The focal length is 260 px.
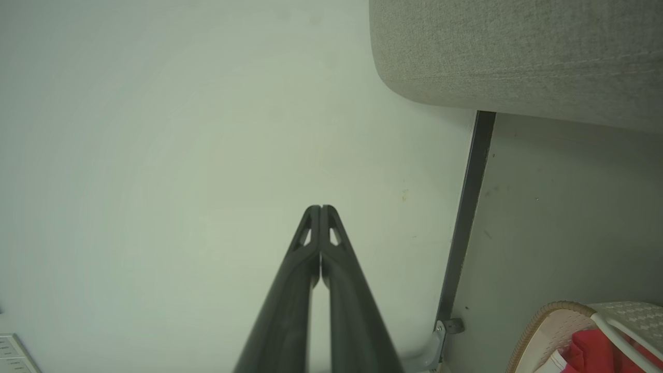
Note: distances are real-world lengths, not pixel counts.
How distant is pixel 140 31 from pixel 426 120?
574 millimetres

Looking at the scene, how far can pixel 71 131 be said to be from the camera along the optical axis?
46.4 centimetres

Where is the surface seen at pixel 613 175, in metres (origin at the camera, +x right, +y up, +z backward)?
(0.442, 0.047, -0.378)

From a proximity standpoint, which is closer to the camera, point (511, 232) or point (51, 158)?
point (51, 158)

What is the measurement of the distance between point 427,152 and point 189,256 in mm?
633

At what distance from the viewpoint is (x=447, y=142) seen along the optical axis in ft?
1.989

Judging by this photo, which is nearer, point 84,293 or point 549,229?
point 549,229

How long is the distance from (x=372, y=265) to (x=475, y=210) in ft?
1.069

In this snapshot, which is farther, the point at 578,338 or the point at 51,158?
the point at 51,158

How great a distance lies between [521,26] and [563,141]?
0.433 meters

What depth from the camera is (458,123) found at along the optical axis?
59.0 centimetres

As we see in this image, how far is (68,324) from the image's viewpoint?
634 mm

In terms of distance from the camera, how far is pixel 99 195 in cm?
52.2

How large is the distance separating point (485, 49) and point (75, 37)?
0.618m

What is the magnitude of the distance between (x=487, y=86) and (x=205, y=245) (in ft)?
2.071

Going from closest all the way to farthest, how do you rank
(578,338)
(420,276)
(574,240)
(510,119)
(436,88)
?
(436,88) < (578,338) < (574,240) < (510,119) < (420,276)

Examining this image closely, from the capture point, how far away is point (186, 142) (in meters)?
0.513

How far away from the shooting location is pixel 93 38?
41.3 centimetres

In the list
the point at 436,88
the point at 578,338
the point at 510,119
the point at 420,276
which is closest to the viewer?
the point at 436,88

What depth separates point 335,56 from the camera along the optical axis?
0.486 metres

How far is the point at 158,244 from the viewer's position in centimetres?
59.6

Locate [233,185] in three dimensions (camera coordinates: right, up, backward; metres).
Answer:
(-0.220, 0.045, -0.569)

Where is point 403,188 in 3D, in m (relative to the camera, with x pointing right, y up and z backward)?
(0.180, 0.043, -0.642)
